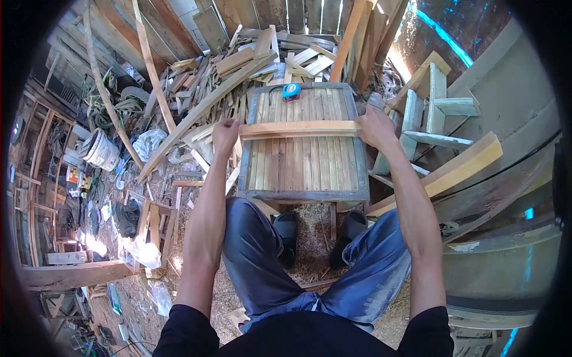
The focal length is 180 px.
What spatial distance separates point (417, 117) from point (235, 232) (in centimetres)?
70.1

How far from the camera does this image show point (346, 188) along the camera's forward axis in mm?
444

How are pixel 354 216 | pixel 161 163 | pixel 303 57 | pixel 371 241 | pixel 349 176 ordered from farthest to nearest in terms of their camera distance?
pixel 161 163
pixel 303 57
pixel 354 216
pixel 349 176
pixel 371 241

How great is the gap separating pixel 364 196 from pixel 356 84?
78.9cm

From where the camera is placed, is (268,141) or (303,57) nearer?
(268,141)

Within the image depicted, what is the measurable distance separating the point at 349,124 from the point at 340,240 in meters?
0.470

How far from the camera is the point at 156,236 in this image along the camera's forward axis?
28.39 inches

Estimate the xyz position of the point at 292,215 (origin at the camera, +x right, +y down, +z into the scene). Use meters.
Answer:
(0.015, 0.133, 0.777)

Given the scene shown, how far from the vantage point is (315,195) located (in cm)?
43.8

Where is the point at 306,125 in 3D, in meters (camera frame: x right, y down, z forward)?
(0.047, -0.155, 0.465)

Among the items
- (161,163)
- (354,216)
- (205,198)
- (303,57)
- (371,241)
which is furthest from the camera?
(161,163)

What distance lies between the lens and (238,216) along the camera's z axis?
351 millimetres

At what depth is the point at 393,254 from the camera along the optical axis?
30.8 centimetres

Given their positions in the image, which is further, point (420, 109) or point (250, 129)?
point (420, 109)

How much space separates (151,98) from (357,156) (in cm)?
131.1

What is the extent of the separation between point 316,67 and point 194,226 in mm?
923

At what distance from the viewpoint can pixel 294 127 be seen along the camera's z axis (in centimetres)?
46.7

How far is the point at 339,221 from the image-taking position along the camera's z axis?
29.46 inches

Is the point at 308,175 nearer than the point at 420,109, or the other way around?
the point at 308,175

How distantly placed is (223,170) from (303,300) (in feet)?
1.199

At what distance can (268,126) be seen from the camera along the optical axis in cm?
47.0

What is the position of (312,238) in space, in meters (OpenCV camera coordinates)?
(0.100, 0.236, 0.762)

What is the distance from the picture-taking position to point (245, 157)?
1.637ft
